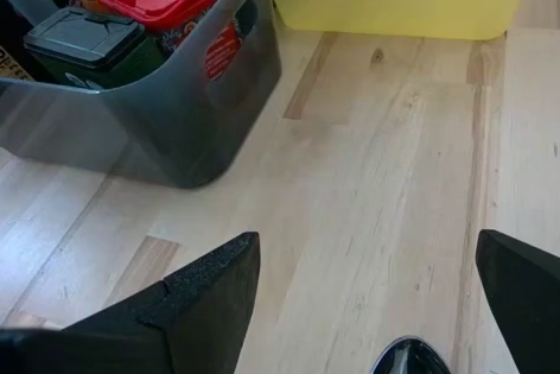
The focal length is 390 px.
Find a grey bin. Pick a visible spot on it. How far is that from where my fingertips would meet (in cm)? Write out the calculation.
Where the fingertips would meet: at (370, 247), depth ≈ 11.0 cm
Grey bin: at (156, 130), depth ≈ 18.0 cm
Ahead = object depth − fingertip depth = 18.0 − 11.0 = 7.0 cm
Right of the fingertips ≈ -9.4 cm
Down from the fingertips ≈ -4.3 cm
Distance = √(ahead² + right² + down²) = √(7.0² + (-9.4)² + (-4.3)²) = 12.5 cm
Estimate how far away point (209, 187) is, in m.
0.220
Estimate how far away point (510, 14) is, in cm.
24.1
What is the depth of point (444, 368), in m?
0.132
